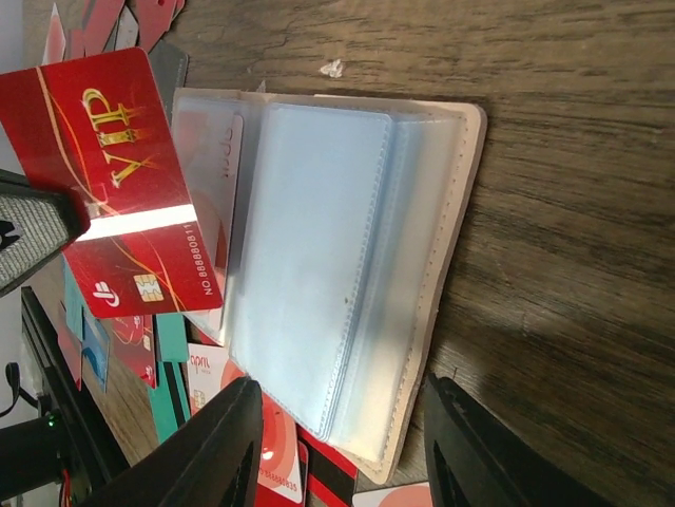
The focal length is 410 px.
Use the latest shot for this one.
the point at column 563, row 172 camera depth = 0.08 m.
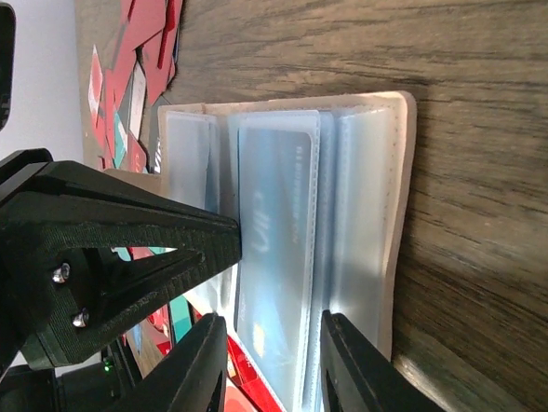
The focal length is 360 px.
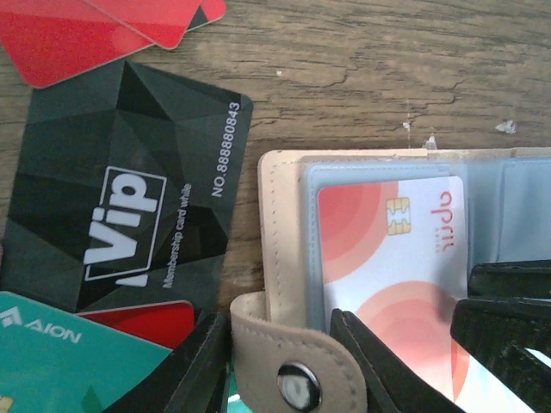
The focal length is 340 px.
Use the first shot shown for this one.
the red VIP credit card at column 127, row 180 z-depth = 0.13 m.
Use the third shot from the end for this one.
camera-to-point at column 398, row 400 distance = 0.11 m.
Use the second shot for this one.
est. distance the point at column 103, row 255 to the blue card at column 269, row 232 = 0.08 m.
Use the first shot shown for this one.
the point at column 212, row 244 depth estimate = 0.17 m.
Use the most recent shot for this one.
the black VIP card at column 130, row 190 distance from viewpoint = 0.09 m.
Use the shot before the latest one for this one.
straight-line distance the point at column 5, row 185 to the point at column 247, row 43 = 0.10 m.
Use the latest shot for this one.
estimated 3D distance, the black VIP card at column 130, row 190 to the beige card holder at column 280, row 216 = 0.04 m.
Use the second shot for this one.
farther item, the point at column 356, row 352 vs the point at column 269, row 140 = The point at column 269, row 140.
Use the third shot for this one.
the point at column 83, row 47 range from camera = 0.08 m.
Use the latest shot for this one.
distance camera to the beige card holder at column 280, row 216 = 0.10 m.
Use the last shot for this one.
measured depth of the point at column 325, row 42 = 0.10 m.
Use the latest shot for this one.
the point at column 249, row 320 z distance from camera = 0.08 m.
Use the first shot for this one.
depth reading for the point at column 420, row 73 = 0.11 m.
